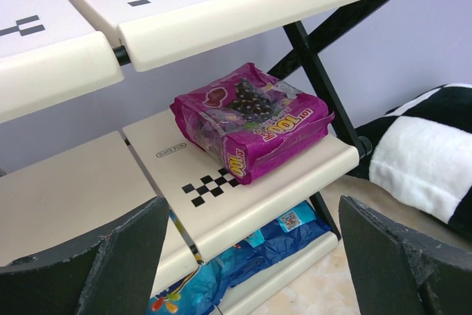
If a hand at the photo's centre reaches for the top tier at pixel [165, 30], does it go right or left?
[A] right [B] left
Answer: B
Which way should the camera turn, left or right, for the top tier to still be visible after whatever is at the centre of the current view has left the frame?
[A] left [B] right
Answer: A
